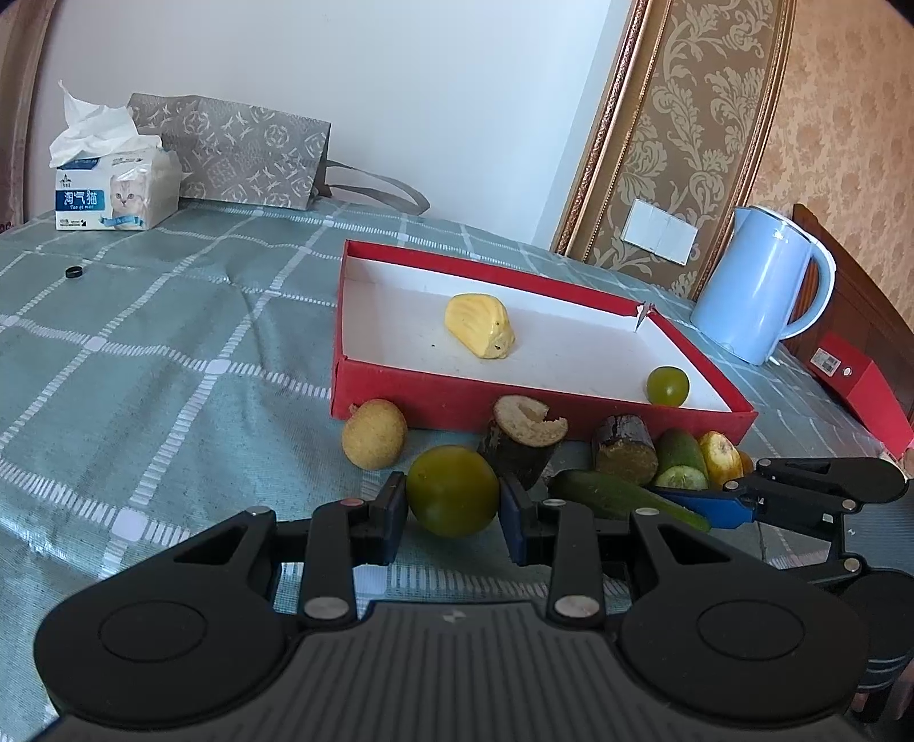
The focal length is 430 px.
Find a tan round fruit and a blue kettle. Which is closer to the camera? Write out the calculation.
Tan round fruit: pixel (375, 433), depth ≈ 17.1 cm
Blue kettle: pixel (760, 285), depth ≈ 51.5 cm
Compare the depths: 17.1 < 51.5
Answer: tan round fruit
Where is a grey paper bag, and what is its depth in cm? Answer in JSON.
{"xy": [240, 153], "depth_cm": 42.3}
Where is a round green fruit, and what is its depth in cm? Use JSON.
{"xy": [452, 489], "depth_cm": 13.2}
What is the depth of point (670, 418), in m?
0.240
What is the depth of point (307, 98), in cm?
63.7
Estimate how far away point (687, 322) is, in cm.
60.9
